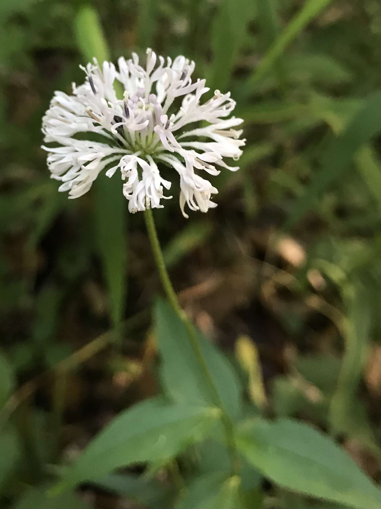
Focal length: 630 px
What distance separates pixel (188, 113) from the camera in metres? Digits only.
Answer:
0.092
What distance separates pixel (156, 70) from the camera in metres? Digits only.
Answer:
0.095
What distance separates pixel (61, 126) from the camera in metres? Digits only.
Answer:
0.093
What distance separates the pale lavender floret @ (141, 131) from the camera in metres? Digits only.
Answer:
0.091
